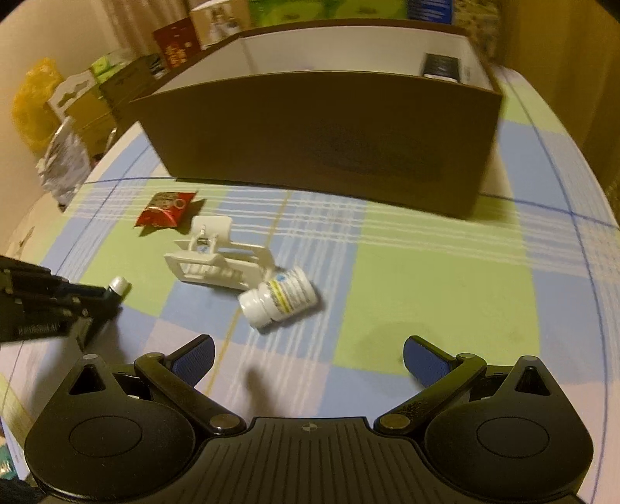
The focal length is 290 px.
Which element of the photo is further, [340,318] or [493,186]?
[493,186]

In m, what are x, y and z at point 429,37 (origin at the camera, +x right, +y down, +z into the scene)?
(0.155, -0.299, 0.260)

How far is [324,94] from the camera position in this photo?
0.170 m

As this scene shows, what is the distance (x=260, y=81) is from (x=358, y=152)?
90 mm

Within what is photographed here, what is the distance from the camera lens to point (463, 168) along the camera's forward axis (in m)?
0.179

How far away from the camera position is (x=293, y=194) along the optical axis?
0.268 metres

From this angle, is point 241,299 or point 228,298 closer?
point 241,299

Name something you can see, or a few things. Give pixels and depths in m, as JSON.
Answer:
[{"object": "brown cardboard box", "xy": [329, 136], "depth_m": 0.201}, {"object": "white pill bottle", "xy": [281, 297], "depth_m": 0.179}, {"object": "white plastic clip", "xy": [217, 256], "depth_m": 0.184}, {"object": "red snack packet", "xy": [165, 209], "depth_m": 0.256}]

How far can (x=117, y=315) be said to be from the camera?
222 millimetres

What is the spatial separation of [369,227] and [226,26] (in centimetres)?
49.0

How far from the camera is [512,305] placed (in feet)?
0.565

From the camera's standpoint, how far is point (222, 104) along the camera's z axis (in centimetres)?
20.1

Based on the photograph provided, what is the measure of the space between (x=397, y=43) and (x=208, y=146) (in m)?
0.283

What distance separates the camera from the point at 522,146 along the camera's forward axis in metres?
0.261

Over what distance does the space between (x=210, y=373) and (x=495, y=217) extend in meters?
0.262

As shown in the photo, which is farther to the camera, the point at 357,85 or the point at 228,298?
the point at 228,298

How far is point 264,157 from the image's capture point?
0.800 feet

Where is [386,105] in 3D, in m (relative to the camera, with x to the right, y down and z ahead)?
(0.050, -0.106, 0.162)
